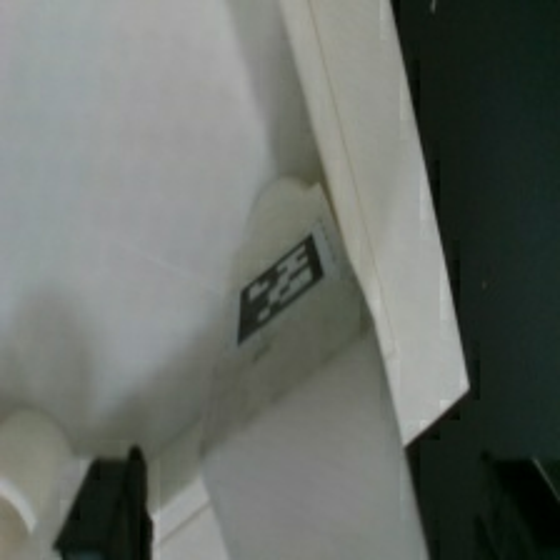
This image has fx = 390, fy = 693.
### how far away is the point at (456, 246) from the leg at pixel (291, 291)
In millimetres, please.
97

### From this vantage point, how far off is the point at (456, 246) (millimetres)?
155

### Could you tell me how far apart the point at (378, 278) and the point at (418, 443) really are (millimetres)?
65

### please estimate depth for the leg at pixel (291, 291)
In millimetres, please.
84

